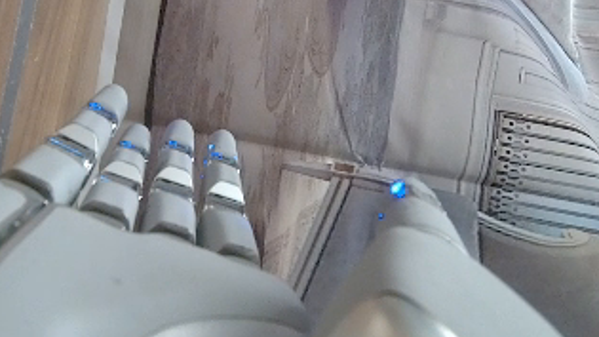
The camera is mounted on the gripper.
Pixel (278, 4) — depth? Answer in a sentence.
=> The distance from the camera to pixel (278, 4) comes out to 41.9 cm.
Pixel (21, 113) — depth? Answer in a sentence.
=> The distance from the camera to pixel (21, 113) comes out to 22.4 cm.
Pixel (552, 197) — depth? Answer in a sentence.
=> The distance from the camera to pixel (552, 197) comes out to 47.9 cm.
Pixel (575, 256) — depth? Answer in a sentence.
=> The distance from the camera to pixel (575, 256) comes out to 48.6 cm.
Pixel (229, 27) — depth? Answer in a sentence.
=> The distance from the camera to pixel (229, 27) comes out to 41.1 cm.
